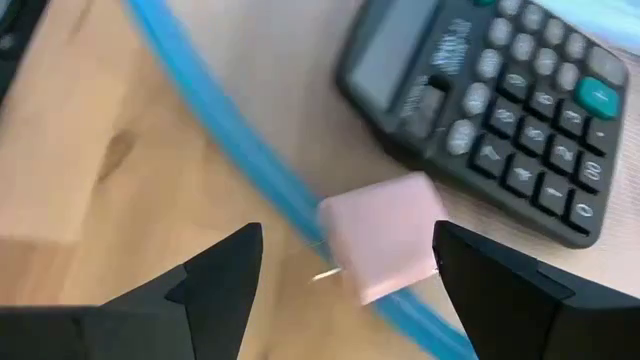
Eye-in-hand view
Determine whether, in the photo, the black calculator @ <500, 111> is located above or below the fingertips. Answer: Above.
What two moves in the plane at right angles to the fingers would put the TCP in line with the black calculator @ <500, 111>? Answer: Right: 7.6 cm, then up: 3.2 cm.
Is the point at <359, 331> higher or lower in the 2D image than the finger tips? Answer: Lower.
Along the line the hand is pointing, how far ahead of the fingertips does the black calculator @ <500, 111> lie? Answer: Approximately 6.2 cm.
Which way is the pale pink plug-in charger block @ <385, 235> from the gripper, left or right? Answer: Right.
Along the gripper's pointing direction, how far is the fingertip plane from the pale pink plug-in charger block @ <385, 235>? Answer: Approximately 2.0 cm.
